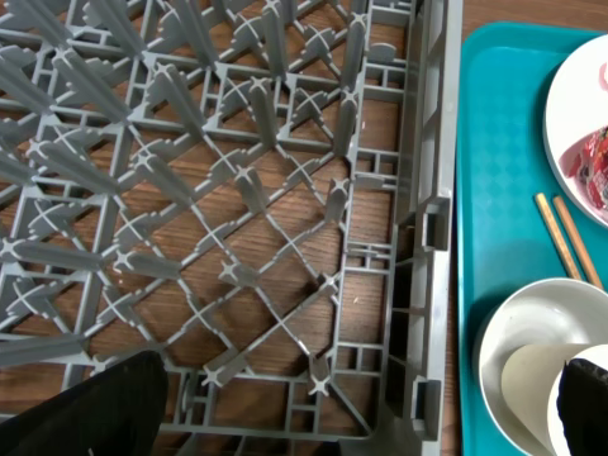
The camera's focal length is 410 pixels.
Query: How far forward until the jaws are level with the small white cup located at (535,379)?
Result: 4.6 in
Query: Would you need to slide right to line up with the small white cup located at (535,379)?
Result: Yes
Query: How far ahead of the fingertips, along the gripper's axis, is the grey bowl located at (514,342)?
Result: 6.8 in
Query: Lateral offset, tool tip to the grey bowl located at (514,342)?
Result: Right by 4.5 in
Query: I'm the arm. In my wrist camera, how far is the small white cup located at (535,379) above or below where I'm pointing?
Result: Down by 4.8 in
